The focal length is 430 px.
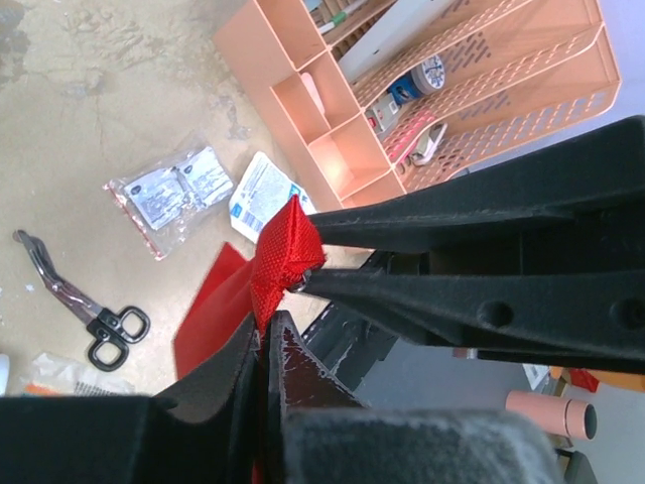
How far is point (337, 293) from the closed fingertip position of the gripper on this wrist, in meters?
0.033

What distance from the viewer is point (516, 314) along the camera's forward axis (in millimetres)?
131

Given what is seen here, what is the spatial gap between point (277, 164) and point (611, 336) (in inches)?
17.96

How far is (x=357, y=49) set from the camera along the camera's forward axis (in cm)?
49.0

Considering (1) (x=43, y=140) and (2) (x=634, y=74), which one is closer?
(1) (x=43, y=140)

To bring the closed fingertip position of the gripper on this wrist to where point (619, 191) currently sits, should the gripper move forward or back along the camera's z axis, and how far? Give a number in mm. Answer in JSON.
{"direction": "back", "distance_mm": 26}

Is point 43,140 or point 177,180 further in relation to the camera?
point 177,180

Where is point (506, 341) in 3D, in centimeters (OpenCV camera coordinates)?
(6.3, 3.4, 15.2)

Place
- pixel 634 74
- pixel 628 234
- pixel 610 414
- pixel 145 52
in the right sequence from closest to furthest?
pixel 628 234, pixel 145 52, pixel 634 74, pixel 610 414

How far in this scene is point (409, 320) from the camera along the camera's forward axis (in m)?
0.183

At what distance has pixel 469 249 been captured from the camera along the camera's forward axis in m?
0.176

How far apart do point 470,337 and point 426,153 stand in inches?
22.87

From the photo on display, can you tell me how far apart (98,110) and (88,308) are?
0.609 feet

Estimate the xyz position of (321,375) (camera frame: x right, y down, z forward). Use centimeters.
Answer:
(0.0, 2.8, 9.2)

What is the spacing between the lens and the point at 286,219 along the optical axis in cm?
14.4

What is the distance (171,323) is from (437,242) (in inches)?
13.05

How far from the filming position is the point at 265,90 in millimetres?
496

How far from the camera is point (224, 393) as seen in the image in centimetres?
7.9

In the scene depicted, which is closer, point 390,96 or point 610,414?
point 390,96

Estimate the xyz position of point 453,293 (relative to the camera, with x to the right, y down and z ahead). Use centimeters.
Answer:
(4.1, 1.7, 14.0)

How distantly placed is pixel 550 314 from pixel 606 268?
25 millimetres

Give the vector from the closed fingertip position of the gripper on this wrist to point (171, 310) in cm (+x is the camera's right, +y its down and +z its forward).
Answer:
(-13.5, 4.3, 28.2)

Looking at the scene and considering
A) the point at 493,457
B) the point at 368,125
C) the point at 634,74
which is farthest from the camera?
the point at 634,74

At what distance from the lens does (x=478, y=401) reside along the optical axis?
0.787m

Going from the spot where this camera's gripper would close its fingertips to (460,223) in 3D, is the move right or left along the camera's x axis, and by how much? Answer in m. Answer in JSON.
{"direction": "right", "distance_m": 0.063}

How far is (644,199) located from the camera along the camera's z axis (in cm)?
12.6

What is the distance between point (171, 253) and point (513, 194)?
0.366 m
